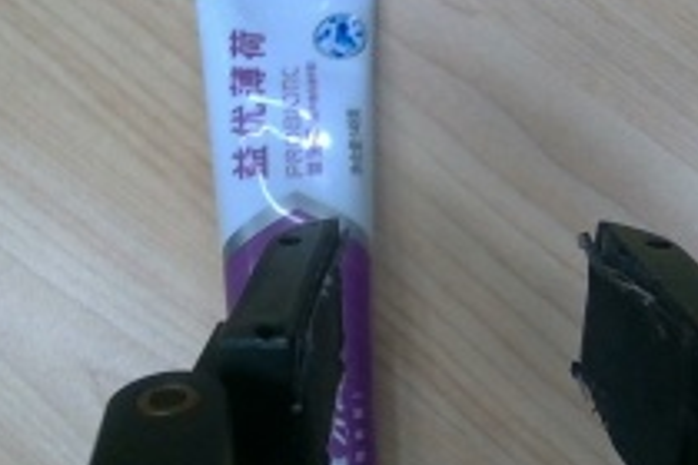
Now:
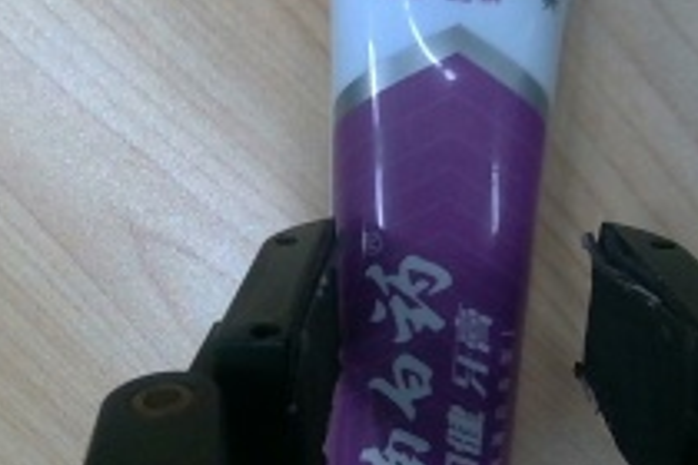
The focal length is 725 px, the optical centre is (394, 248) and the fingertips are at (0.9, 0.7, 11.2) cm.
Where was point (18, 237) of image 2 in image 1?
[3, 389]
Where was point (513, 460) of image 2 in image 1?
out of view
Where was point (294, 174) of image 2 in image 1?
[204, 312]
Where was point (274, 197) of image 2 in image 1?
[191, 332]
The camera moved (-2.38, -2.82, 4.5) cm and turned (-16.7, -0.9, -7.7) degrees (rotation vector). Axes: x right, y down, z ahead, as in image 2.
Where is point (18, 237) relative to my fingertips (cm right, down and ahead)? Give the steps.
Same point in image 1: (3, 389)
Lens distortion: small
Without the rotation = (3, 389) rotated by (16.7, 0.9, 7.7) degrees = (18, 124)
Parallax in y = 124 - 237 = -113 px
Pixels from centre = 124 - 248 = -124 px
Depth = (focal length * move down - pixels from centre * move ahead) / parallax = (725 * (-2.82) - (-124) * 4.5) / (-113) = (-2044.5 - (-558)) / (-113) = -1486.5 / (-113) = 13.2 cm
Right of the camera = (x - centre x) * depth / focal length = (18 - 394) * 13.2 / 725 = -6.8 cm
Down from the camera = (y - centre y) * depth / focal length = (237 - 248) * 13.2 / 725 = -0.2 cm
Offset = (right, down, depth) - fingertips = (-6.8, -0.2, 13.2) - (0.9, 0.7, 11.2) = (-7.7, -0.9, 2.0) cm
Between the fingers? no
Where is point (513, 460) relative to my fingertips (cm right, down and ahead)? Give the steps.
Same point in image 1: out of view, so can't triangulate
Estimated depth ~ 13.8 cm
Right of the camera = (x - centre x) * depth / focal length = (513 - 394) * 13.8 / 725 = 2.3 cm
Down from the camera = (y - centre y) * depth / focal length = (460 - 248) * 13.8 / 725 = 4.0 cm
Offset = (right, down, depth) - fingertips = (2.3, 4.0, 13.8) - (0.9, 0.7, 11.2) = (1.4, 3.3, 2.6) cm
Between the fingers? no
